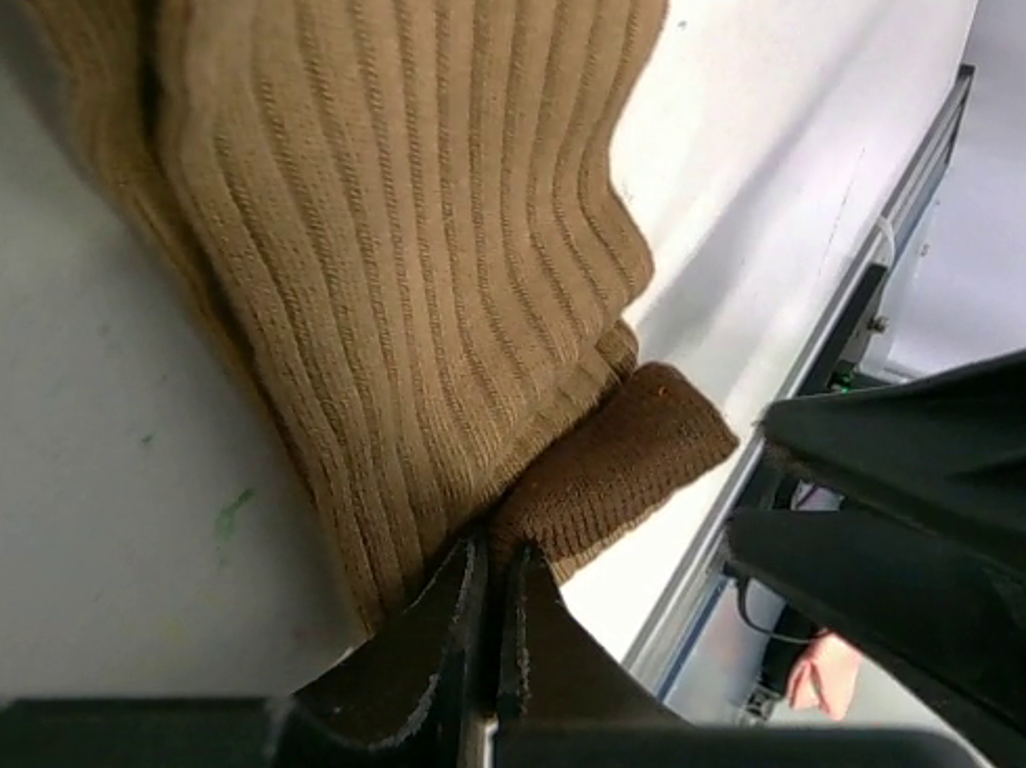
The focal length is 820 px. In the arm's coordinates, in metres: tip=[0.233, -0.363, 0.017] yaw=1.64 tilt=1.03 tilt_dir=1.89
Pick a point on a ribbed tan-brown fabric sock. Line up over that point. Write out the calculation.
Ribbed tan-brown fabric sock: pixel (386, 128)
Where the gripper would land: (452, 533)
Offset right in the image ≈ -0.018 m
Offset up in the image ≈ 0.079 m
Image right, in the arm's axes = (cos(yaw), sin(yaw)) = (cos(1.64), sin(1.64)) = (-0.069, 0.998)
Image up, in the arm's axes = (-sin(yaw), cos(yaw)) = (-0.998, -0.069)
Move = offset right × image right + offset up × image up = -0.018 × (-0.069, 0.998) + 0.079 × (-0.998, -0.069) = (-0.078, -0.023) m
Goal = tip + move = (0.233, -0.363) + (-0.078, -0.023) = (0.155, -0.386) m
Length of the move = √((-0.078)² + (-0.023)²) = 0.081 m
Lined up to begin with (within 0.02 m)? 0.081 ≥ 0.02, so no
